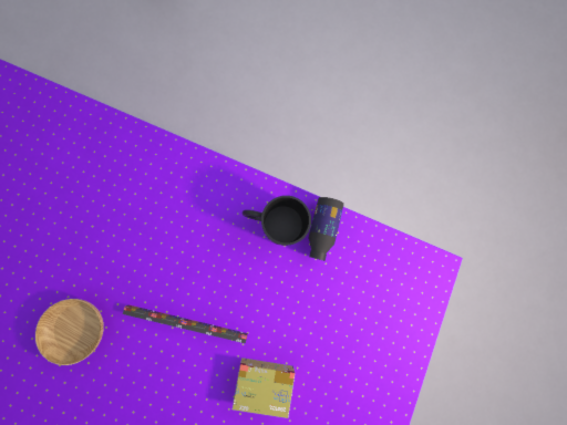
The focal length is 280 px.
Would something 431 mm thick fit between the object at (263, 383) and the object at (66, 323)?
Nope.
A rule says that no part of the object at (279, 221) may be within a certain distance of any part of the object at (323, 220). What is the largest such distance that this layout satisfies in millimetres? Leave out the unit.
10
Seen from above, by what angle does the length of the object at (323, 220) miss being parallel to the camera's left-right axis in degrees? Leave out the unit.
75
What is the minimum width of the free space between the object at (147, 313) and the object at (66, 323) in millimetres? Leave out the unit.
31
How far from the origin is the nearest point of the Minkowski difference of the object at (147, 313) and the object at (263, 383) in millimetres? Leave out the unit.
28
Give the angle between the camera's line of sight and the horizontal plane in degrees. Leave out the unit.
81
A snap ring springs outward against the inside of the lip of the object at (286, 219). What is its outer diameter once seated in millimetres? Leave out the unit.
74
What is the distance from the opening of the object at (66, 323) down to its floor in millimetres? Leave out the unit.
21
